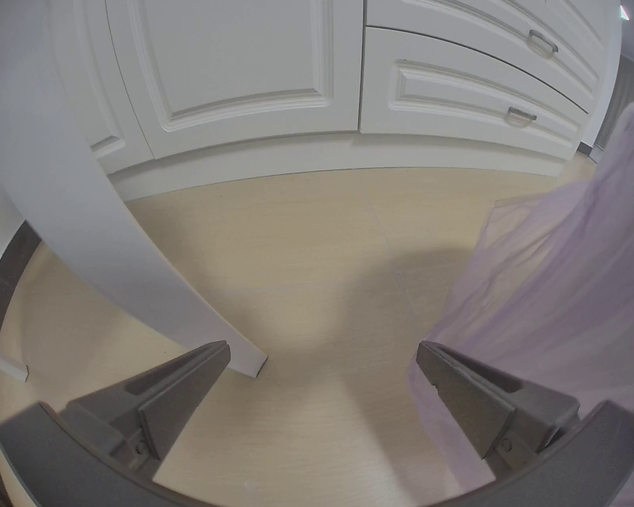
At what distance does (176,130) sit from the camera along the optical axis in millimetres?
290

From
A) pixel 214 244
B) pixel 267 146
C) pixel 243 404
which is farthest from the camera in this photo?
pixel 267 146

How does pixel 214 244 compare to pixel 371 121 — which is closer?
pixel 214 244

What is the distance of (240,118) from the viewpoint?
29.8cm

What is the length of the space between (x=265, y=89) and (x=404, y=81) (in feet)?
0.763

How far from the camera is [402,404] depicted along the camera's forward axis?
158 millimetres

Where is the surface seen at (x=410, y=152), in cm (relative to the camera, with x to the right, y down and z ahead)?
(19.7, -21.2, 38.1)

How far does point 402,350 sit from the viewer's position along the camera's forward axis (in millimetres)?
191

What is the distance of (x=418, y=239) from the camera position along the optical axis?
0.282 metres

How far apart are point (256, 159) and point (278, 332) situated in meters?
0.321

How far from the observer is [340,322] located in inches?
8.42

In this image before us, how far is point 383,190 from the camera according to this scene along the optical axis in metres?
0.360

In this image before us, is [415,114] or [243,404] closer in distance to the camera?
[243,404]

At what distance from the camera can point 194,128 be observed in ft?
0.969

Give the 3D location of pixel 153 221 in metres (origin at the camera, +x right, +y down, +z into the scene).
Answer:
(-0.323, -0.060, 0.338)

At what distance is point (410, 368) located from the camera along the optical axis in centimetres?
17.7

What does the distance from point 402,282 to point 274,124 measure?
324mm

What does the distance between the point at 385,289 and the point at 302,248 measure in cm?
12.1

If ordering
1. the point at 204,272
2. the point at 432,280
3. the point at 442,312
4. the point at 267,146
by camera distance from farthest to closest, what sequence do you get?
the point at 267,146 → the point at 204,272 → the point at 432,280 → the point at 442,312

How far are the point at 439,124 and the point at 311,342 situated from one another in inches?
17.34

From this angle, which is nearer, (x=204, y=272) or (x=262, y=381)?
(x=262, y=381)

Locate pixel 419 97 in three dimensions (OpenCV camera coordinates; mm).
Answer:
(182, -277, 285)

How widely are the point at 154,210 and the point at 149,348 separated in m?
0.298
